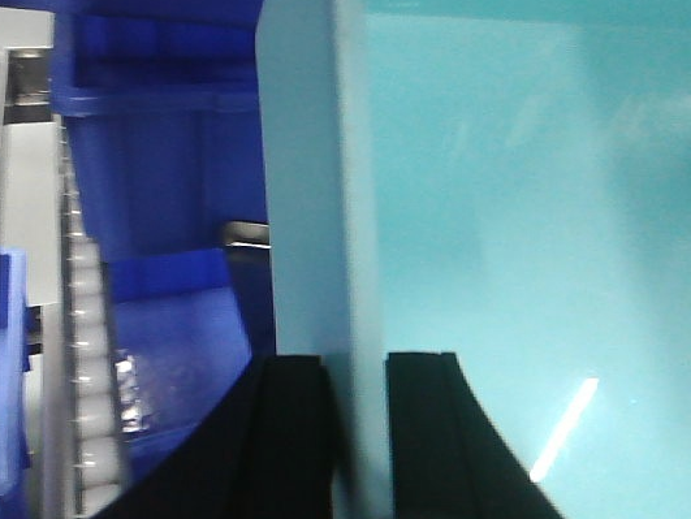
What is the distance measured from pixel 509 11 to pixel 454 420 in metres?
0.182

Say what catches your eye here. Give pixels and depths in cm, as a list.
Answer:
- pale blue-green bin (566, 255): 21.7 cm
- roller track (89, 359): 54.0 cm

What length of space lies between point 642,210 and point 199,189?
0.397 m

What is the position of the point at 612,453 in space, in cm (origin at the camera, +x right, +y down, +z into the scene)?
(8.9, 6.5, 22.3)

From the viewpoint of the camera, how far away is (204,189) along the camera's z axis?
0.553 m

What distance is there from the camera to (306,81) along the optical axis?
0.434 feet

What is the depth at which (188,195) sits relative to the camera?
21.66 inches

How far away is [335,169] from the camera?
0.117 m

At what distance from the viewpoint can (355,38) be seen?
0.117 meters

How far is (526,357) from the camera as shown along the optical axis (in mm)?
213

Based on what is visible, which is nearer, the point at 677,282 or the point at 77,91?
the point at 677,282

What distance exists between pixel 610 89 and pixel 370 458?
0.192 m

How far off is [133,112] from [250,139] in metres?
0.096

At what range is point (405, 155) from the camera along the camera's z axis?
0.224 m

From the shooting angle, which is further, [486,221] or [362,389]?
[486,221]

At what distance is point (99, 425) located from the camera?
0.498 meters

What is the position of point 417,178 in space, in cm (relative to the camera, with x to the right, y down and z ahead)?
(2.5, -2.8, 22.1)

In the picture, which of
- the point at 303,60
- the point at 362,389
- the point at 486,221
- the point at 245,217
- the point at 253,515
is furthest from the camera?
the point at 245,217
